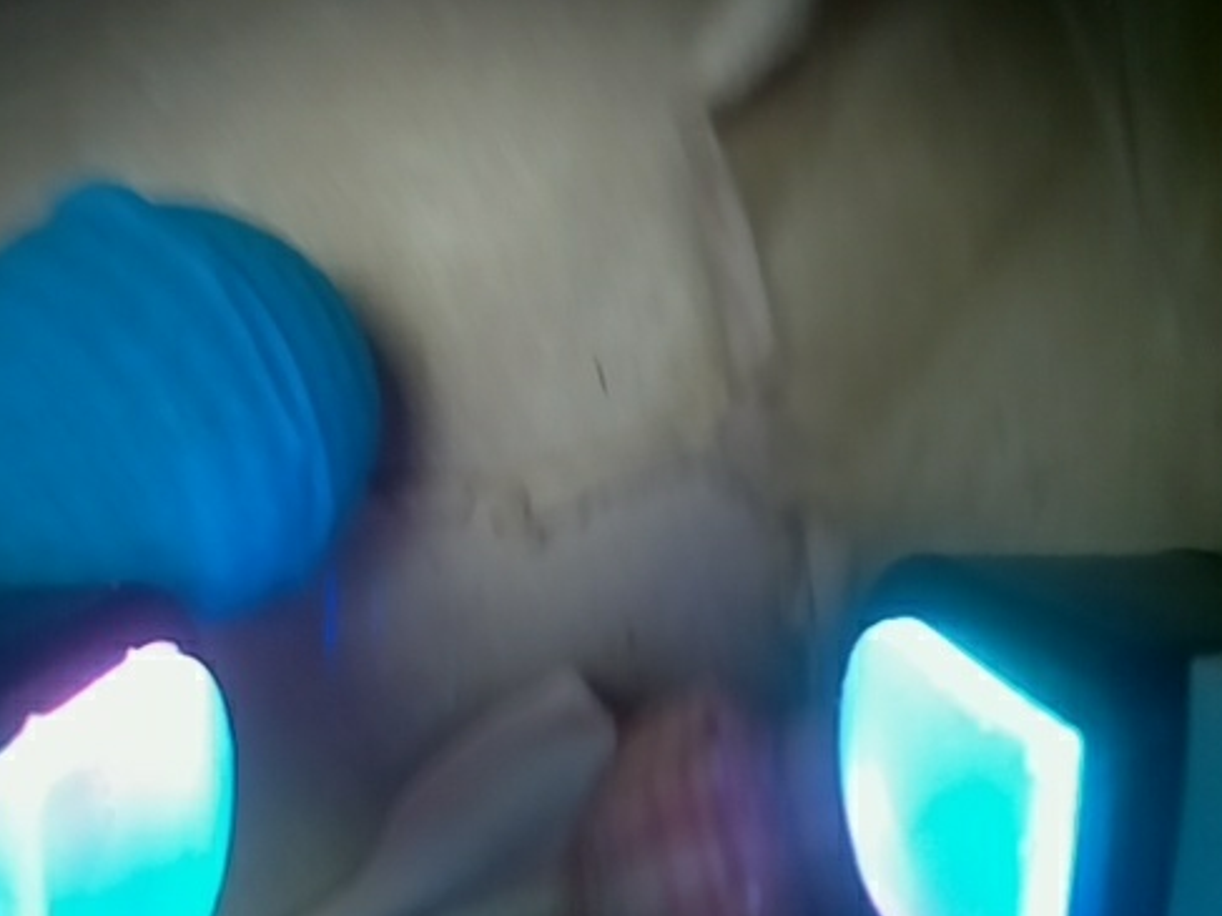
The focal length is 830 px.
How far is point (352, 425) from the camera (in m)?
0.075
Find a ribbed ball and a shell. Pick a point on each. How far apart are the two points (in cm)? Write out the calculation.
Ribbed ball: pixel (139, 395), depth ≈ 6.6 cm
Shell: pixel (681, 826), depth ≈ 8.4 cm
Gap in the image plane ≈ 6.7 cm
Depth gap = 8.4 - 6.6 = 1.8 cm
Total distance = √(gap in the image plane² + depth gap²) = √(6.7² + 1.8²) = 6.9 cm
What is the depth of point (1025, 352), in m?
0.090
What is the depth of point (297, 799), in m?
0.091
